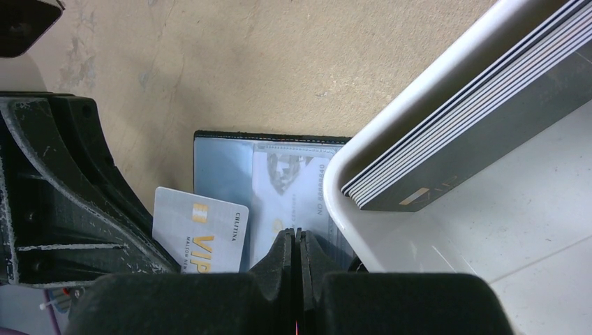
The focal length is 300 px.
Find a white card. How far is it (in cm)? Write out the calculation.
Pixel: (200, 222)
Opposite edges: (152, 226), (242, 242)
Span in pixels = sqrt((242 - 152)^2 + (242 - 226)^2) = 91 px
Real span ≈ 5.3 cm
Depth = focal length * real span / span in pixels = 300 * 5.3 / 91 = 17.5 cm
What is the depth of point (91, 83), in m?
0.331
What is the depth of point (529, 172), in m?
0.118
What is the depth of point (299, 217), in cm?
15.5
